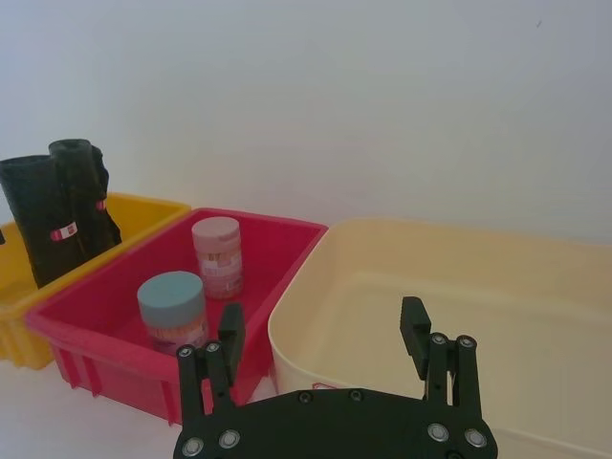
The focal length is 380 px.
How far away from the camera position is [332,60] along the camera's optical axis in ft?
1.39

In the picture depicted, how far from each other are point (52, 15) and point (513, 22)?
2.006 feet

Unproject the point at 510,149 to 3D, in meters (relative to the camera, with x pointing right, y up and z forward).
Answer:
(0.219, 0.087, 0.404)

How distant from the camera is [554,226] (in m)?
0.43

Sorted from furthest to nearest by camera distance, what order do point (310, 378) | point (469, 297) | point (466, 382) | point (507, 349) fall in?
point (469, 297) → point (507, 349) → point (310, 378) → point (466, 382)

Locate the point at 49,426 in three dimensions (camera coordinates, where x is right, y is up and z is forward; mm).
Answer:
(-196, -150, 283)

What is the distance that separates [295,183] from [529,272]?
0.30 meters

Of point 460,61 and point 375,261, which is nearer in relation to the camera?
point 460,61

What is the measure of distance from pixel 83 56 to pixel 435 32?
1.640 feet

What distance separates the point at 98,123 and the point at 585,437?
711 mm

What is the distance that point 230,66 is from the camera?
47.6 centimetres

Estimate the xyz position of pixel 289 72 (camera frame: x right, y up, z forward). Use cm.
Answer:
(-2.2, 19.0, 45.1)

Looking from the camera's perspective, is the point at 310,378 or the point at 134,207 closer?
the point at 310,378

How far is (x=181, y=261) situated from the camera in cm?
44.8

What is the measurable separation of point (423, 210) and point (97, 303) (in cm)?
37.4

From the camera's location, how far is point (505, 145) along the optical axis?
0.40 meters

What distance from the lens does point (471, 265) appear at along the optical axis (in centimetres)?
41.5

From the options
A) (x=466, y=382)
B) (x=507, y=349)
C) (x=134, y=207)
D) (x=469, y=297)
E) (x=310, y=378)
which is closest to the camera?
(x=466, y=382)

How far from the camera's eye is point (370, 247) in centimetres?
44.3

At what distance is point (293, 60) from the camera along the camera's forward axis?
441 millimetres

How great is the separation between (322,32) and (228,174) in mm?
239

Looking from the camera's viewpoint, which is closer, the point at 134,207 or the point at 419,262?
the point at 419,262

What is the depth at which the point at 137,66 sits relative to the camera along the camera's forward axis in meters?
0.53
